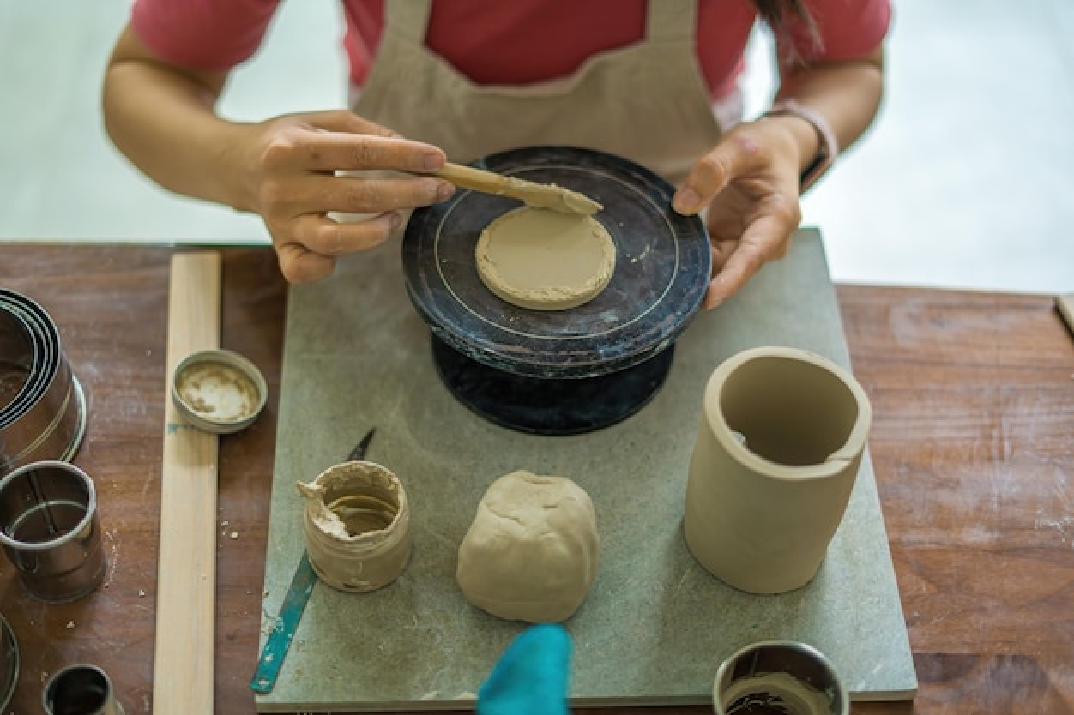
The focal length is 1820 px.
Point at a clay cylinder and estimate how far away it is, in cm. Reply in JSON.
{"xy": [772, 467], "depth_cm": 107.3}
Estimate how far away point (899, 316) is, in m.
1.332
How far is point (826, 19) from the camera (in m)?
1.364
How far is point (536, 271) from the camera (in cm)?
121.5
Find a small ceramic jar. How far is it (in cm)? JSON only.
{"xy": [357, 525], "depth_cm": 117.5}
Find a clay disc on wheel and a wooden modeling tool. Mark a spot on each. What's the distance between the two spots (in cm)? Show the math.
Clay disc on wheel: pixel (544, 259), depth ≈ 122.1 cm
Wooden modeling tool: pixel (520, 189), depth ≈ 123.5 cm
Gap across the image ≈ 5.1 cm
Depth gap = 123.5 − 122.1 = 1.4 cm
Total distance = √(gap across the image² + depth gap²) = √(5.1² + 1.4²) = 5.3 cm
